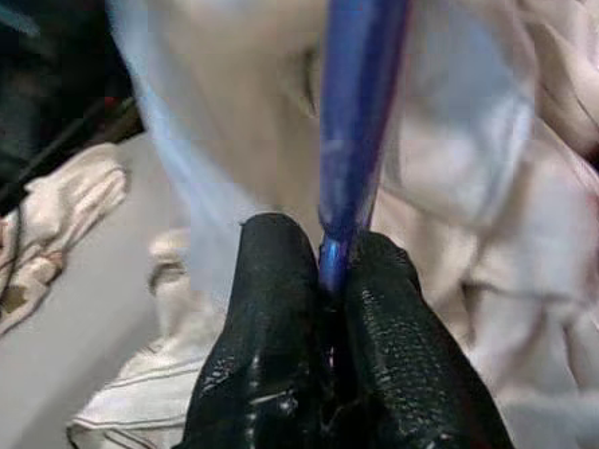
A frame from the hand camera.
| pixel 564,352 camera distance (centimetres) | 24.2 |
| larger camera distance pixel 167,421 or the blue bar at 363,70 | pixel 167,421 |
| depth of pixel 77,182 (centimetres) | 84.7 |
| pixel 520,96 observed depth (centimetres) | 23.3 |
